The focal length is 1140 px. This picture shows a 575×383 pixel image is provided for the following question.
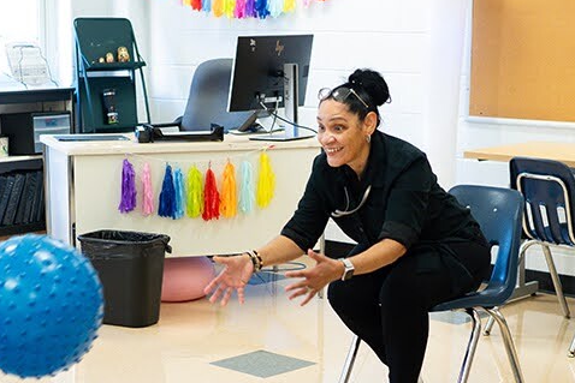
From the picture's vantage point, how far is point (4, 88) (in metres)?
6.92

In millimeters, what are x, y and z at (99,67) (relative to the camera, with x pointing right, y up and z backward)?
(-1109, 730, -6784)

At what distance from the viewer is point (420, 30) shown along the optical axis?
6006 millimetres

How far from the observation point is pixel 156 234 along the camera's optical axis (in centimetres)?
503

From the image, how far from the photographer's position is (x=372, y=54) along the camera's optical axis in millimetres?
6233

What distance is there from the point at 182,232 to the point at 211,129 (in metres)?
0.66

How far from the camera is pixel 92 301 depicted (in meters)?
2.39

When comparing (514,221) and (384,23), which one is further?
(384,23)

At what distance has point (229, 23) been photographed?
693cm

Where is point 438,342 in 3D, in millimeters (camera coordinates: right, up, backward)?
(619, -621, -4663)

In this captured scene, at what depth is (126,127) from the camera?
277 inches

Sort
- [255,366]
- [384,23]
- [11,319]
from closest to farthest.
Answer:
[11,319], [255,366], [384,23]

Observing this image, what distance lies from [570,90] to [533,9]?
449 mm

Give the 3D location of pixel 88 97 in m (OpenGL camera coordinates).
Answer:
(-1.18, 0.55, -6.79)

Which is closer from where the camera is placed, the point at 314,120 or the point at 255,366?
the point at 255,366

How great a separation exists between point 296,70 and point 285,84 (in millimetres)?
88

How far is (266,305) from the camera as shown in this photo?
534 centimetres

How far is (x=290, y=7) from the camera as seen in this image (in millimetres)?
6567

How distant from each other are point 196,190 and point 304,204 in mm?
1811

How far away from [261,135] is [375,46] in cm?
102

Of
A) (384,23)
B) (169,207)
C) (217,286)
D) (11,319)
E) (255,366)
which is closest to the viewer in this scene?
(11,319)

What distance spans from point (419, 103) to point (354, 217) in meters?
2.69
